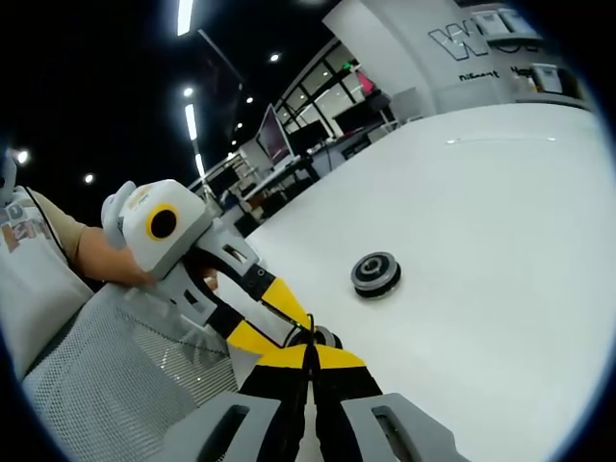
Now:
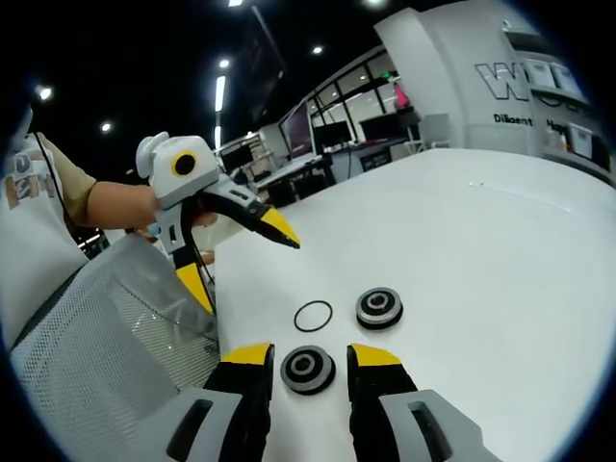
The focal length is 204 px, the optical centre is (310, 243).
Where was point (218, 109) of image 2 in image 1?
[193, 137]
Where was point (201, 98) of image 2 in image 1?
[174, 130]
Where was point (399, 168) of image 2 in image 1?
[377, 148]
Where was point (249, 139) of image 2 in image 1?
[231, 160]
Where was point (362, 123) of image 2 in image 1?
[336, 118]
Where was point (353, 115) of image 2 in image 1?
[326, 113]
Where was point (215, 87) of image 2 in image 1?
[184, 116]
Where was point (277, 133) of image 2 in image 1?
[257, 148]
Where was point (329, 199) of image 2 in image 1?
[316, 194]
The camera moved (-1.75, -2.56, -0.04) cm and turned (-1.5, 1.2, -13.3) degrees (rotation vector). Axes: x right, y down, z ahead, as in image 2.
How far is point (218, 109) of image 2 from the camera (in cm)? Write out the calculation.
In image 1: (193, 137)
Lens distortion: too large to triangulate
Depth: about 244.0 cm
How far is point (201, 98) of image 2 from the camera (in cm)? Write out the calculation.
In image 1: (174, 130)
Lens distortion: too large to triangulate
Depth: about 214.7 cm
